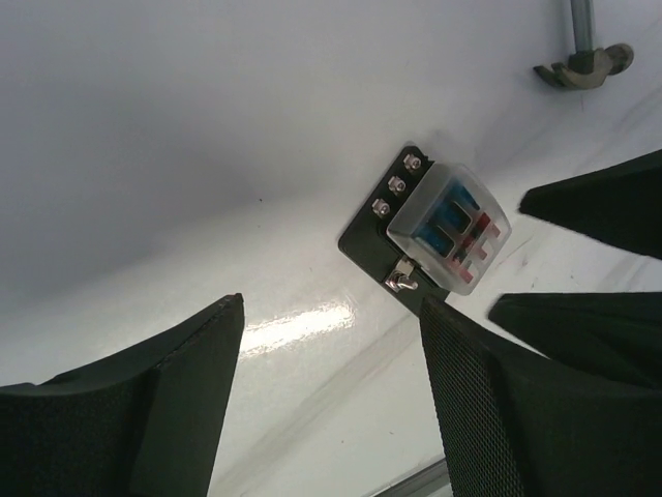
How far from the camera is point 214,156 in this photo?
17.3 centimetres

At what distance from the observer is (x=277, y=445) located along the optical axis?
219 millimetres

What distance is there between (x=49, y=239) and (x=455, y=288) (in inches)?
7.56

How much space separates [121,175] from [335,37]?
0.114 metres

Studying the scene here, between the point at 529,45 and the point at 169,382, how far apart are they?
27.8 cm

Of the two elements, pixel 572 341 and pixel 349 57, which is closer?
pixel 572 341

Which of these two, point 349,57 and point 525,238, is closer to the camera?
point 349,57

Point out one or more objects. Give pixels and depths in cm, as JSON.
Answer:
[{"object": "fuse box", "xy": [364, 236], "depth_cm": 21.7}]

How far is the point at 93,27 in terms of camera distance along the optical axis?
144 mm

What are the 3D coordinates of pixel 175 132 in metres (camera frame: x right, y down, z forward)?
(-0.063, -0.048, 0.164)

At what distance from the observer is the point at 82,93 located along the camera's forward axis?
14.6 centimetres

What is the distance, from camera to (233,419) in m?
0.202

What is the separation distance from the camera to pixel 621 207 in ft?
0.656

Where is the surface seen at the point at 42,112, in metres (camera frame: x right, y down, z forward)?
(-0.102, -0.049, 0.142)

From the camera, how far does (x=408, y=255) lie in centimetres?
22.9

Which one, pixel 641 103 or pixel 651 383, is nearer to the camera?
pixel 651 383

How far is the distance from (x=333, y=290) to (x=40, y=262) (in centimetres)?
13.0

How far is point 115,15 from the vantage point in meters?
0.146
